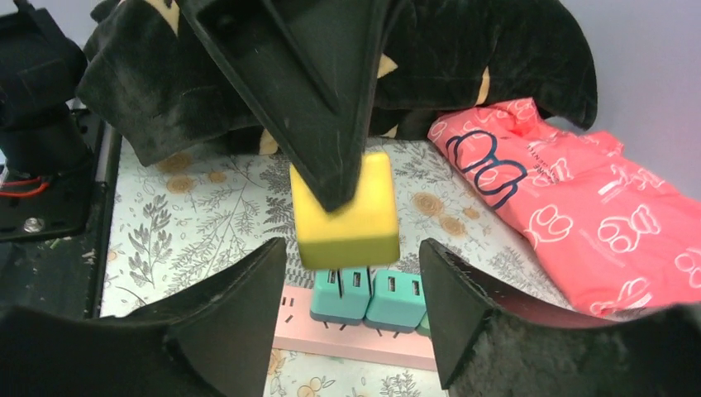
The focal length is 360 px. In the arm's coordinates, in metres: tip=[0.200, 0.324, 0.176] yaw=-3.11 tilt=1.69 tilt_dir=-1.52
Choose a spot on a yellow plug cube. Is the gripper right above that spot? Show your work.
Yellow plug cube: at (349, 236)
Going straight down, the gripper lands at: (352, 246)
Offset right in the image ~ -0.003 m
Offset up in the image ~ -0.006 m (as if seen from straight overhead; perspective puts the point's pixel above the landing spot)
Image right, in the arm's axes = (cos(yaw), sin(yaw)) = (cos(-3.11), sin(-3.11)) = (-1.000, -0.032)
Image up, in the arm's axes = (-sin(yaw), cos(yaw)) = (0.032, -1.000)
Move = offset right * image right + offset up * image up = -0.003 * (-1.000, -0.032) + (-0.006) * (0.032, -1.000) = (0.003, 0.006) m
Goal = tip + move = (0.200, 0.324) + (0.003, 0.006) = (0.203, 0.330) m
Distance to move = sqrt(0.003**2 + 0.006**2) = 0.007 m
Lined up (within 0.02 m)? 0.007 < 0.02, so yes
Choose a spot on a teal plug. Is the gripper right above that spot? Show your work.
Teal plug: at (395, 313)
Going straight down, the gripper lands at: (352, 246)
Offset right in the image ~ 0.050 m
Offset up in the image ~ 0.036 m (as if seen from straight overhead; perspective puts the point's pixel below the landing spot)
Image right, in the arm's axes = (cos(yaw), sin(yaw)) = (cos(-3.11), sin(-3.11)) = (-1.000, -0.032)
Image up, in the arm's axes = (-sin(yaw), cos(yaw)) = (0.032, -1.000)
Move = offset right * image right + offset up * image up = 0.050 * (-1.000, -0.032) + 0.036 * (0.032, -1.000) = (-0.049, -0.038) m
Goal = tip + move = (0.200, 0.324) + (-0.049, -0.038) = (0.151, 0.286) m
Distance to move = sqrt((-0.049)**2 + (-0.038)**2) = 0.062 m
Lined up (within 0.02 m)? 0.062 >= 0.02, so no
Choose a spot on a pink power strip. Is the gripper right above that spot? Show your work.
Pink power strip: at (356, 342)
Going straight down, the gripper lands at: (352, 246)
Offset right in the image ~ 0.026 m
Offset up in the image ~ 0.027 m (as if seen from straight overhead; perspective puts the point's pixel below the landing spot)
Image right, in the arm's axes = (cos(yaw), sin(yaw)) = (cos(-3.11), sin(-3.11)) = (-1.000, -0.032)
Image up, in the arm's axes = (-sin(yaw), cos(yaw)) = (0.032, -1.000)
Move = offset right * image right + offset up * image up = 0.026 * (-1.000, -0.032) + 0.027 * (0.032, -1.000) = (-0.025, -0.028) m
Goal = tip + move = (0.200, 0.324) + (-0.025, -0.028) = (0.175, 0.296) m
Distance to move = sqrt((-0.025)**2 + (-0.028)**2) = 0.038 m
Lined up (within 0.02 m)? 0.038 >= 0.02, so no
